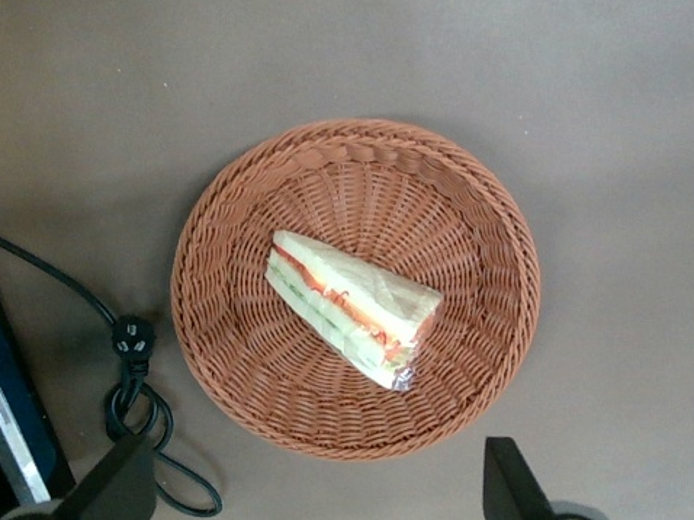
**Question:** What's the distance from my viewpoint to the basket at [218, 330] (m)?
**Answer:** 0.480 m

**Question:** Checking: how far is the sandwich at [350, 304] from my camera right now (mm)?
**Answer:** 402 mm

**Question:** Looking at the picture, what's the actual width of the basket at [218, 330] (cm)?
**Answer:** 29.0 cm

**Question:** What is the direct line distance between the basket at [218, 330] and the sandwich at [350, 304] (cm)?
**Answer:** 14.1 cm

